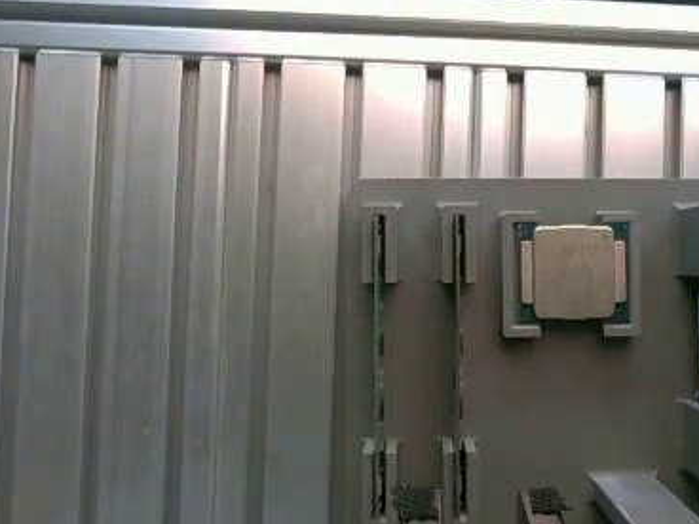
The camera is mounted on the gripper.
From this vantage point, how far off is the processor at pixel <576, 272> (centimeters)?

33.7cm

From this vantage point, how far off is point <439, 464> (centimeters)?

35.5cm

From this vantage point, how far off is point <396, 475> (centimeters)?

34.4cm

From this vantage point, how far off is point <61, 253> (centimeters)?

37.8cm

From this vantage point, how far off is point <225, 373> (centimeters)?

37.2cm

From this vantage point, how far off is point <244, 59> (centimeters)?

37.2cm

